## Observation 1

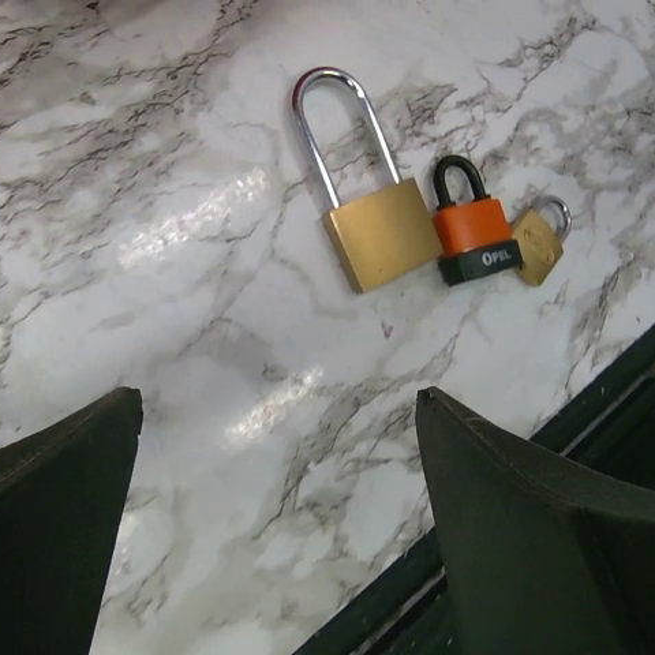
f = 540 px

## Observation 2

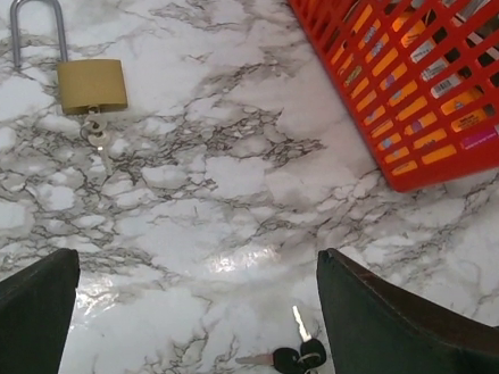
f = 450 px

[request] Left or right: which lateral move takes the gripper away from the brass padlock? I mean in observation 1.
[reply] left
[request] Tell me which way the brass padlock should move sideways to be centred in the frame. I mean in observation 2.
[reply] right
